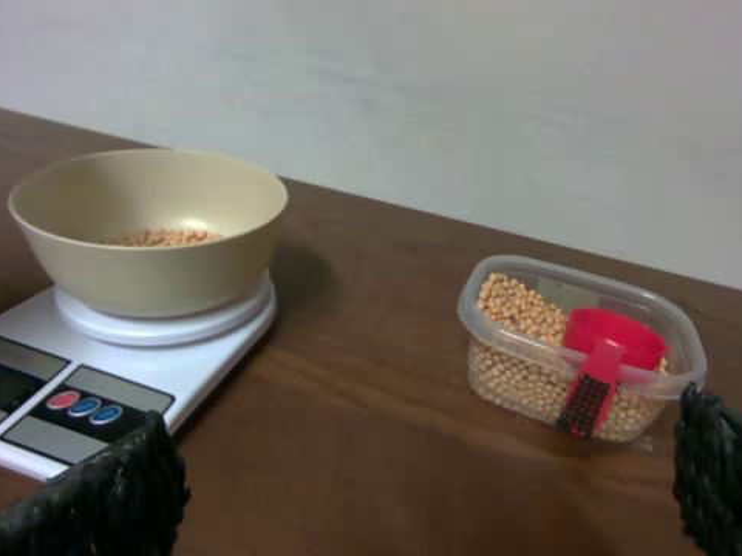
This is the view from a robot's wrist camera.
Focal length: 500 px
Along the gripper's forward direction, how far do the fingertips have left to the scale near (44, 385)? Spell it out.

Sixteen centimetres

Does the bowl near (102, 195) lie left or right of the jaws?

Left

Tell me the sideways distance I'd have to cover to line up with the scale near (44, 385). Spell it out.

Twenty-one centimetres to the left

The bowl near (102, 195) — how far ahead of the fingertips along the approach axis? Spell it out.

Twenty-nine centimetres

